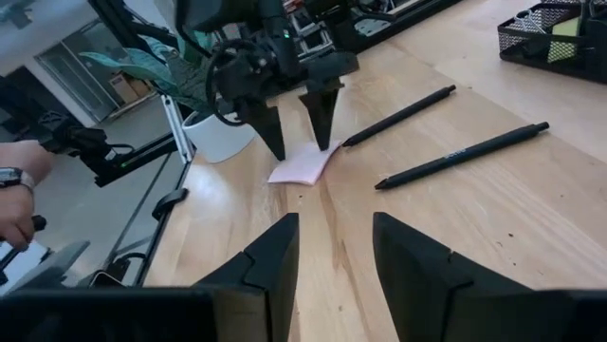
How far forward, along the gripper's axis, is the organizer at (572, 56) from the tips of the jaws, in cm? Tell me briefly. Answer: The gripper's remaining advance to be level with the organizer at (572, 56) is 19.8 centimetres.
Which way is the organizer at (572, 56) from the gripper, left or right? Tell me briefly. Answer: Horizontally, the organizer at (572, 56) is offset from the gripper to the right.
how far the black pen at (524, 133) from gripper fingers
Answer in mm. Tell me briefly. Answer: Straight-line range from the fingertips to the black pen at (524, 133): 226 millimetres.
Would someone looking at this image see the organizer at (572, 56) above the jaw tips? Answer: Yes.
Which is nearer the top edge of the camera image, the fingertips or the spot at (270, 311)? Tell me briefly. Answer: The fingertips are closer to the top edge than the spot at (270, 311).
